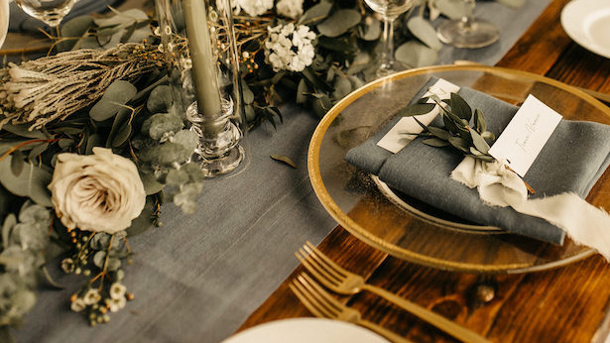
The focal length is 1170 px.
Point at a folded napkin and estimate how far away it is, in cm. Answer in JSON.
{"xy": [464, 201], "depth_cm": 105.6}
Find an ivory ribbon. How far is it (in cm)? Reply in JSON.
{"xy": [558, 214], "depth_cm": 102.8}
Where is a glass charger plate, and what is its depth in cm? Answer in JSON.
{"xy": [434, 225], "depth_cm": 105.7}
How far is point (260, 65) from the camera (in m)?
1.28
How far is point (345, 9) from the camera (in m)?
1.32
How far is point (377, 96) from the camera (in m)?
1.23
